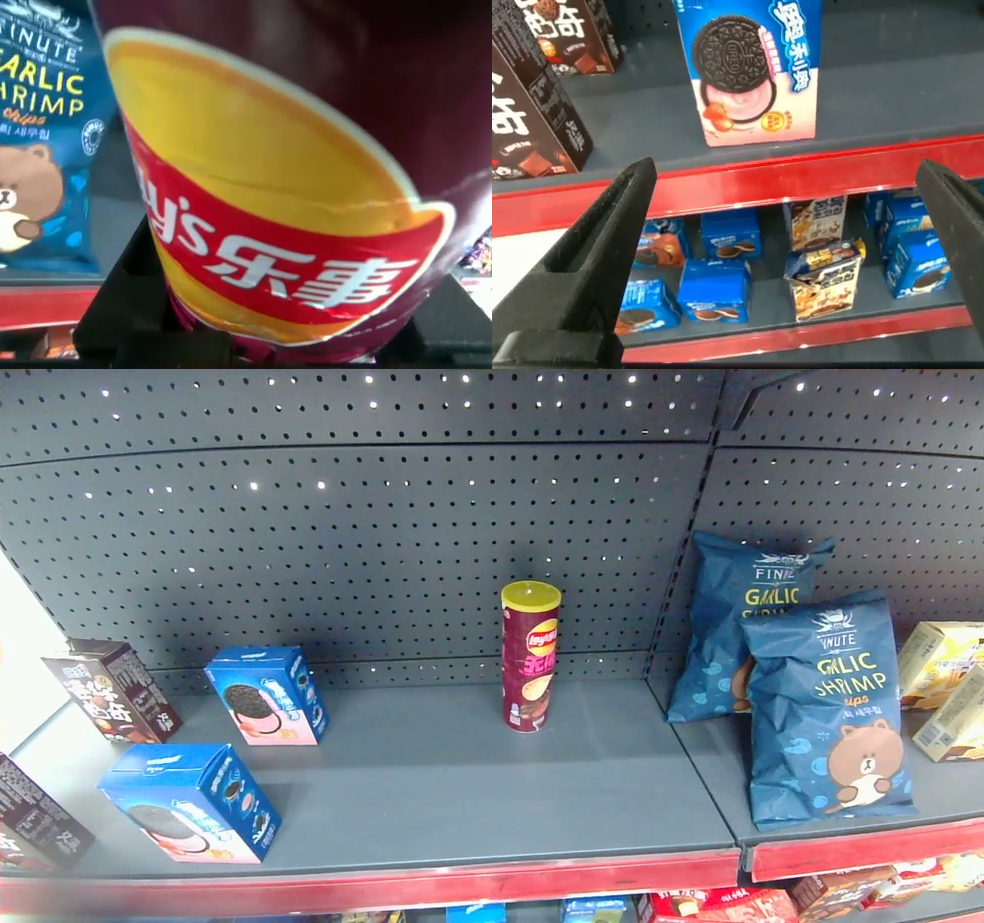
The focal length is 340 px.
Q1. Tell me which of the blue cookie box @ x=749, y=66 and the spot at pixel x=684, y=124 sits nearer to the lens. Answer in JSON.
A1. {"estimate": "blue cookie box @ x=749, y=66"}

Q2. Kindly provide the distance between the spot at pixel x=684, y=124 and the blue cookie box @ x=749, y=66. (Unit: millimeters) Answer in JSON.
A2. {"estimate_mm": 99}

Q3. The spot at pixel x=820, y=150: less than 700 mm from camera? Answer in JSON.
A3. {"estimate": true}

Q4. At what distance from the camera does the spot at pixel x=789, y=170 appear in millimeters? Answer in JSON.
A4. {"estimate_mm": 274}

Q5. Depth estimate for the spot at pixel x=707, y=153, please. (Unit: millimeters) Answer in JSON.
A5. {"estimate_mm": 284}

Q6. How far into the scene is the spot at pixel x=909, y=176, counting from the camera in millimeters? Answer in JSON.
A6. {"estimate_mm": 278}

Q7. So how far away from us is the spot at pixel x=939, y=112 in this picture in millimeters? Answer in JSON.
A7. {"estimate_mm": 281}

